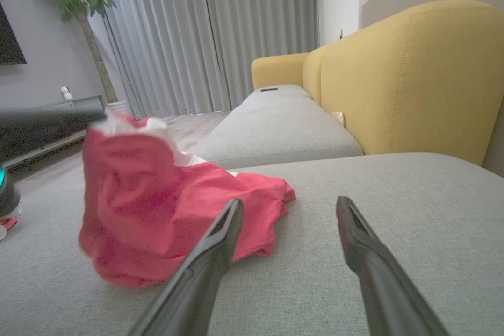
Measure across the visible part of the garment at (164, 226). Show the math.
True size: about 15.8 cm
Endpoints: (139, 287), (194, 156)
Apparent size = sqrt((194 - 139)^2 + (287 - 156)^2) = 142 px
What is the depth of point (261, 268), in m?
0.23
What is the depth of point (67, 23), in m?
2.55
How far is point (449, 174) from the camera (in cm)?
39.0
